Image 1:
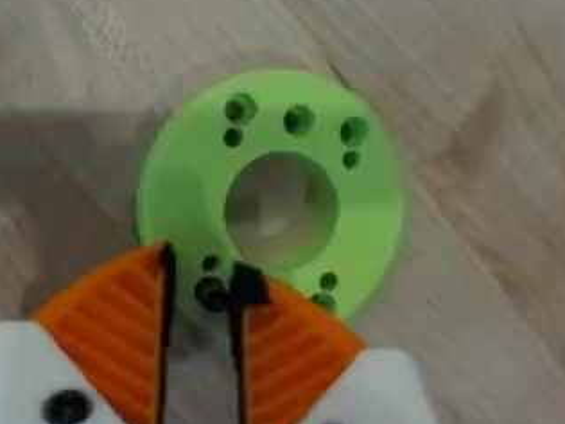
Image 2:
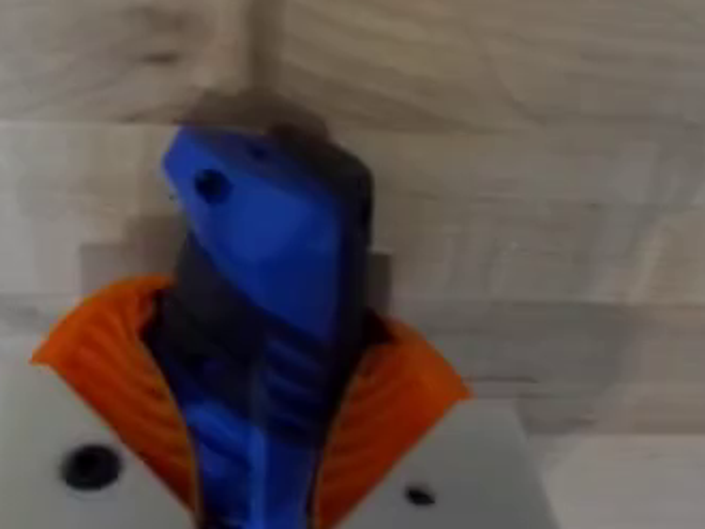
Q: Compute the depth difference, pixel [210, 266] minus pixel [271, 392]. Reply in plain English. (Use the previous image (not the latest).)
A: By about 42 millimetres.
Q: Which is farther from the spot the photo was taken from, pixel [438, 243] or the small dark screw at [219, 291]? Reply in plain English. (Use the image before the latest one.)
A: Looks like pixel [438, 243].
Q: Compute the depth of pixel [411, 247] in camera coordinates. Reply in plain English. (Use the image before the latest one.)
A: Approximately 247 millimetres.
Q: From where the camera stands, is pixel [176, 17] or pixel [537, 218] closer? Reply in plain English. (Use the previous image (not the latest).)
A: The closer one is pixel [176, 17].
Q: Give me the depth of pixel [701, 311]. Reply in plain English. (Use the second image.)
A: I'd estimate 226 millimetres.
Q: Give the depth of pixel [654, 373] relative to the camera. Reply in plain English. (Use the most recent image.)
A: Close to 234 millimetres.
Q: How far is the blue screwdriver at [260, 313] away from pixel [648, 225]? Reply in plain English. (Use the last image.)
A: Somewhere around 105 millimetres.
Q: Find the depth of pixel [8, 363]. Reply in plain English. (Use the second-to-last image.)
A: Somewhere near 143 millimetres.
